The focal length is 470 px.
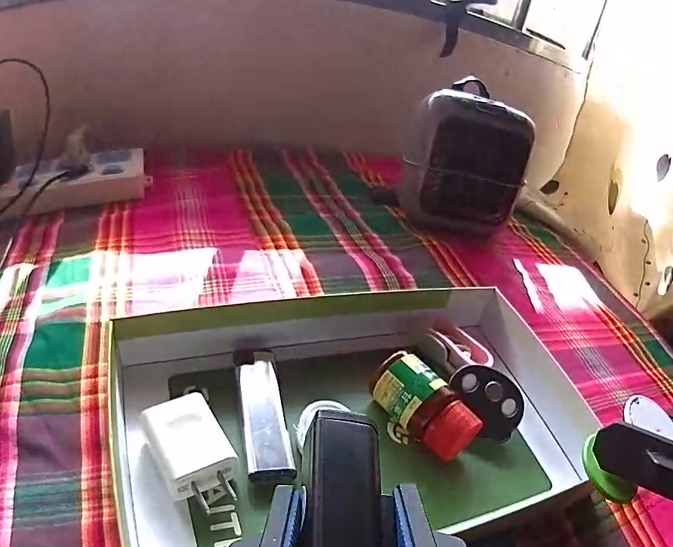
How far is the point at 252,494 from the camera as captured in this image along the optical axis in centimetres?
18.8

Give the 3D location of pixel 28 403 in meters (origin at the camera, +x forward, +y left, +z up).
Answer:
(0.201, 0.165, -0.059)

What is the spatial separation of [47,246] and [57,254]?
19 millimetres

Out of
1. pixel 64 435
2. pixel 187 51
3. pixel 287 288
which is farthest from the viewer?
pixel 187 51

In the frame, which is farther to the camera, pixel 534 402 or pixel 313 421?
pixel 534 402

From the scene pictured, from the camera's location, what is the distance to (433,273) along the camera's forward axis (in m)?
0.380

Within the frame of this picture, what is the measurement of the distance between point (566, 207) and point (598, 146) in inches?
4.38

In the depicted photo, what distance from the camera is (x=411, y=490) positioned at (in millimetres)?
104

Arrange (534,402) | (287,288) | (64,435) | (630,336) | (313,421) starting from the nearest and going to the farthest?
(313,421) < (64,435) < (534,402) < (287,288) < (630,336)

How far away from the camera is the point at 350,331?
27.7 centimetres

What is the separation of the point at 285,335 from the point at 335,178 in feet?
0.930

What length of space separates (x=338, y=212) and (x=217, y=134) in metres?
0.195

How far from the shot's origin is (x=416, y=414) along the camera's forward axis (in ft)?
0.714

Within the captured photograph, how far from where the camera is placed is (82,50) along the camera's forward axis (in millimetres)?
417

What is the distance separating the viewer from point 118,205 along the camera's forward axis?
38.8cm

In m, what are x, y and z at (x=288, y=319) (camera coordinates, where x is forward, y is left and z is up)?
(0.258, 0.027, -0.026)

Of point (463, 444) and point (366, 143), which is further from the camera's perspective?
point (366, 143)

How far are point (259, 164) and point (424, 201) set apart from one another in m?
0.193

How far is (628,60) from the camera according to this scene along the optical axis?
50.7 centimetres

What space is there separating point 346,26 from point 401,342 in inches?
15.48

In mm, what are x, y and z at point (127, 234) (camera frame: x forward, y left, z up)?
(349, 167, 38)

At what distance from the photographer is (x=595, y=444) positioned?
13.9 cm

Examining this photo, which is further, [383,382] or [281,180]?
[281,180]
